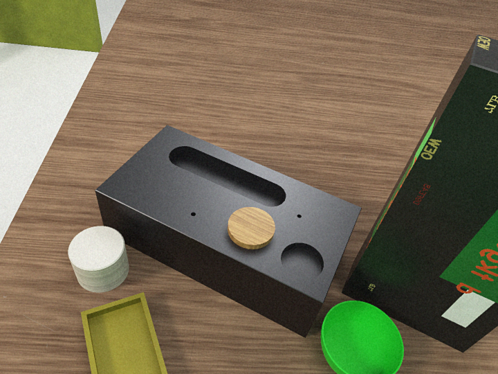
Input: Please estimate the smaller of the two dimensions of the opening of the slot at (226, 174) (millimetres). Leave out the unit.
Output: 30
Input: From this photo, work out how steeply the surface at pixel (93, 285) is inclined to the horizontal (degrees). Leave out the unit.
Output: 90
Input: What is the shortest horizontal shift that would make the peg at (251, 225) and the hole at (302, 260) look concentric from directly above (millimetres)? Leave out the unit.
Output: 49
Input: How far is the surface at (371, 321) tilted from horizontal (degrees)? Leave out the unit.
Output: 69
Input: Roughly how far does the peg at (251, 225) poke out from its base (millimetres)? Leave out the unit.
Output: 6
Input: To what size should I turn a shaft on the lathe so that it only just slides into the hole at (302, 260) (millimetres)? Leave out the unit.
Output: 35
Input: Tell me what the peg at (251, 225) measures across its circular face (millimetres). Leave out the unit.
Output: 39
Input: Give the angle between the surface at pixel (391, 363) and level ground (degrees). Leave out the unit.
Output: 72
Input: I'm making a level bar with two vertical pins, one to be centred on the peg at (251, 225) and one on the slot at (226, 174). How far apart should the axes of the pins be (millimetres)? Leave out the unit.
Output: 66
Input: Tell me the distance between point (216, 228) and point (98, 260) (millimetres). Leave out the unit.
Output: 100
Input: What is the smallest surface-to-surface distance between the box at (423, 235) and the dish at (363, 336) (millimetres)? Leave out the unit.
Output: 14
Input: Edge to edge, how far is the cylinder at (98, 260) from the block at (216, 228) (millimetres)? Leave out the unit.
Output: 11
